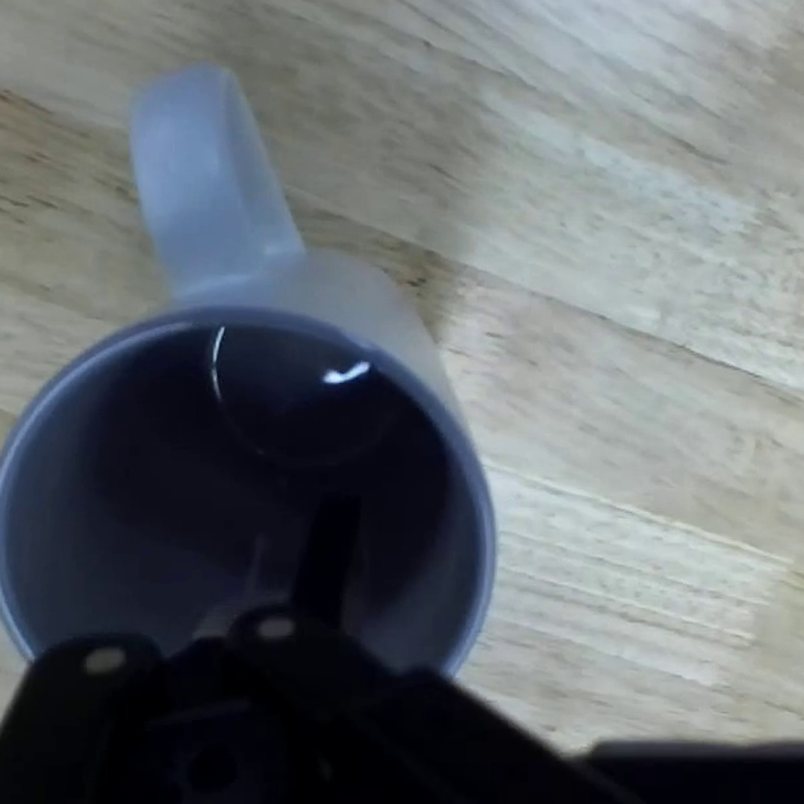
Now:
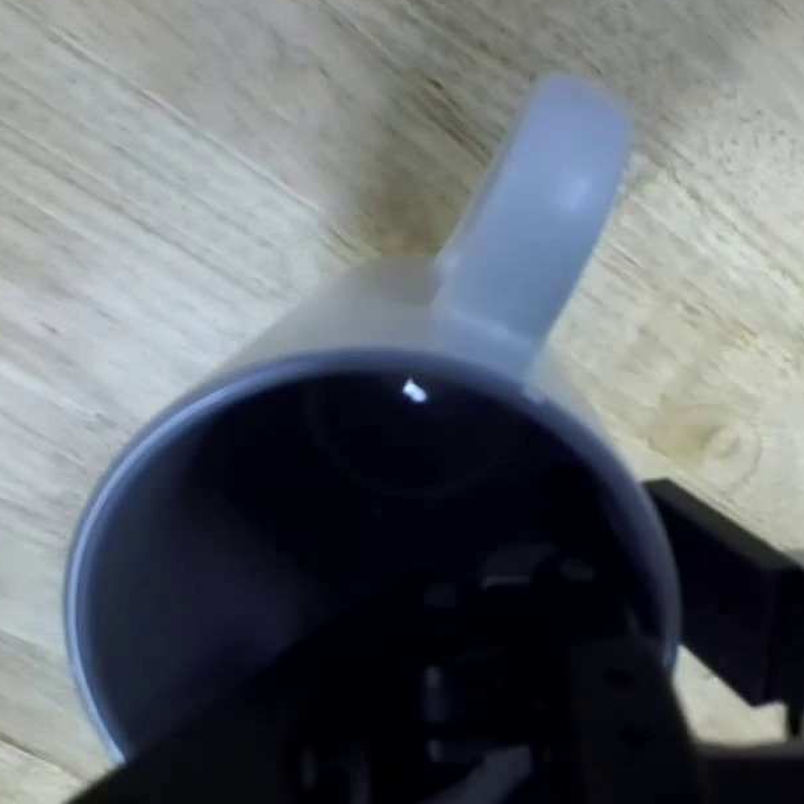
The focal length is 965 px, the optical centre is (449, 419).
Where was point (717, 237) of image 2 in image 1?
out of view
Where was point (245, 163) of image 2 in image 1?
[713, 539]
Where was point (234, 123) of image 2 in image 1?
[700, 508]
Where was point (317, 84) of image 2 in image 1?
[773, 456]
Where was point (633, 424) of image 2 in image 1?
out of view
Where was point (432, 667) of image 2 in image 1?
on the gripper
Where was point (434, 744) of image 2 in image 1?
on the gripper
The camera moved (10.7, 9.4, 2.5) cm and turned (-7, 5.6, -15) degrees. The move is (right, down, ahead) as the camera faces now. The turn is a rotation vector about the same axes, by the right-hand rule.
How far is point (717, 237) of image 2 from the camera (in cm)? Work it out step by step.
Match in image 1: out of view, so can't triangulate
Estimated depth ~ 30.5 cm
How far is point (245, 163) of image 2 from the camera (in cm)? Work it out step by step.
Match in image 1: (713, 539)
Lens distortion: small
With the camera's turn undone = (713, 539) rotated by (7, -5.6, 15) degrees = (589, 471)
Parallax in x = 589 - 245 = 344 px
Pixels from centre = 589 - 449 = 140 px
Depth = (focal length * move right - pixels from centre * move ahead) / parallax = (965 * 10.7 - 140 * 2.5) / 344 = (10325.5 - 350) / 344 = 9975.5 / 344 = 29.0 cm
